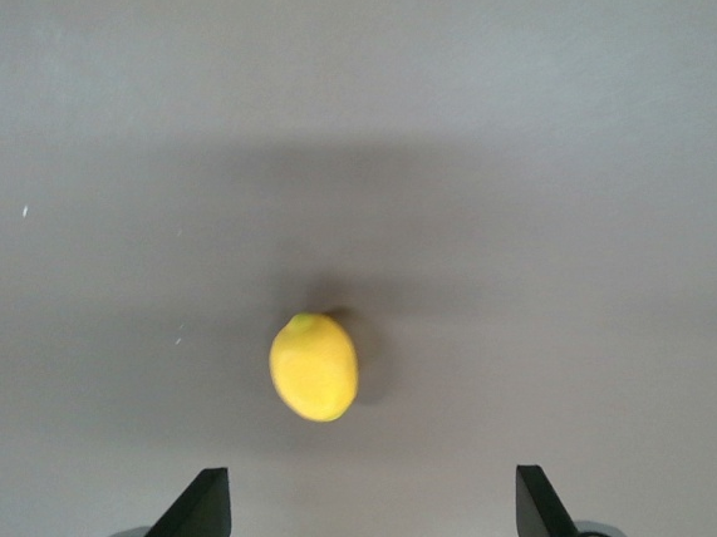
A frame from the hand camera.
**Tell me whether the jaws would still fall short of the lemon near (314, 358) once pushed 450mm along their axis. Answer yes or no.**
no

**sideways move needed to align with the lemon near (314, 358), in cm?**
5.5cm to the left

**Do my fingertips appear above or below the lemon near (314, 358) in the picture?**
below

